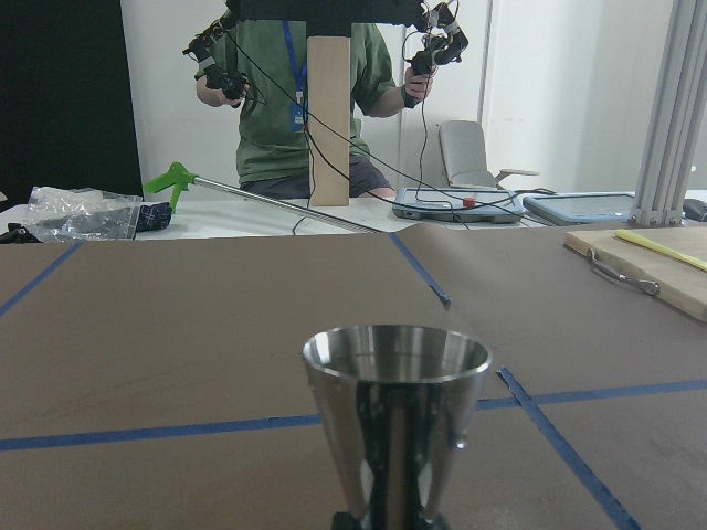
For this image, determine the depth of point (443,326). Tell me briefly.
The camera's distance to point (443,326) comes out to 439 millimetres.
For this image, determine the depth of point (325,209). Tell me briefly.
The camera's distance to point (325,209) comes out to 1264 millimetres.
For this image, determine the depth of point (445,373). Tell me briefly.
The camera's distance to point (445,373) comes out to 194 millimetres.
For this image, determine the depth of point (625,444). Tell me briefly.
The camera's distance to point (625,444) comes out to 299 millimetres.
